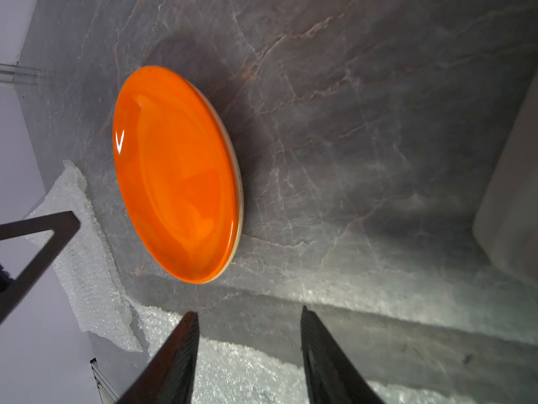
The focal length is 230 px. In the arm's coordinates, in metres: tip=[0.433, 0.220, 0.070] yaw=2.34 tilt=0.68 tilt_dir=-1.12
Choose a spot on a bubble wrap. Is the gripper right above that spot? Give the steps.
Bubble wrap: pixel (83, 265)
Spot straight below the gripper: (301, 268)
Offset right in the picture: about -0.417 m
Offset up in the picture: about -0.150 m
Picture right, in the arm's axes = (cos(yaw), sin(yaw)) = (cos(2.34), sin(2.34)) = (-0.696, 0.718)
Picture up, in the arm's axes = (-sin(yaw), cos(yaw)) = (-0.718, -0.696)
Move = offset right * picture right + offset up * picture up = -0.417 * (-0.696, 0.718) + (-0.150) * (-0.718, -0.696) = (0.398, -0.195) m
Target = tip + move = (0.433, 0.220) + (0.398, -0.195) = (0.831, 0.025) m
Length of the move = sqrt(0.398^2 + (-0.195)^2) = 0.443 m
Lined up (within 0.02 m)? 0.443 >= 0.02, so no
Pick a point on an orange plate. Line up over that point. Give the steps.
Orange plate: pixel (177, 170)
Spot straight below the gripper: (301, 268)
Offset right in the picture: about -0.100 m
Offset up in the picture: about 0.047 m
Picture right, in the arm's axes = (cos(yaw), sin(yaw)) = (cos(2.34), sin(2.34)) = (-0.696, 0.718)
Picture up, in the arm's axes = (-sin(yaw), cos(yaw)) = (-0.718, -0.696)
Move = offset right * picture right + offset up * picture up = -0.100 * (-0.696, 0.718) + 0.047 * (-0.718, -0.696) = (0.036, -0.105) m
Target = tip + move = (0.433, 0.220) + (0.036, -0.105) = (0.469, 0.115) m
Length of the move = sqrt(0.036^2 + (-0.105)^2) = 0.111 m
Lined up before moving (within 0.02 m)? 0.111 >= 0.02, so no
